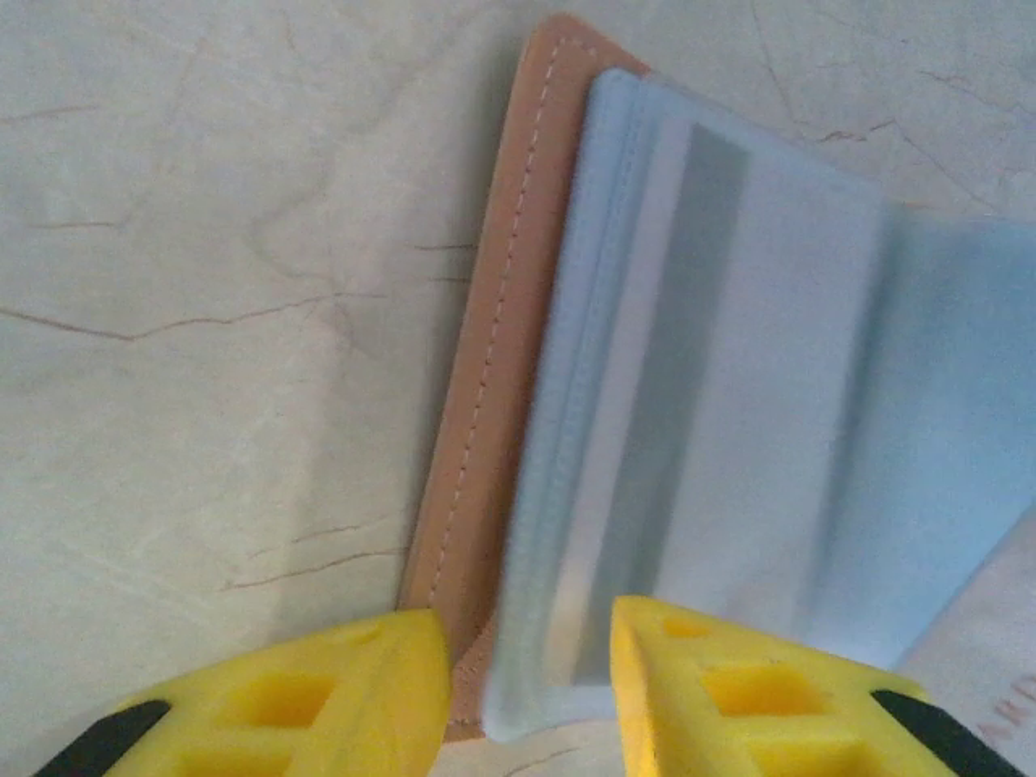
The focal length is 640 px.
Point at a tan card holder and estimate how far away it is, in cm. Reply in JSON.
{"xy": [450, 575], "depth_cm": 8.5}
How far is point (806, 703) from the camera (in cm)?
6.5
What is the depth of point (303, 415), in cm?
7.4
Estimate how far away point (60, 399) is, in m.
0.061
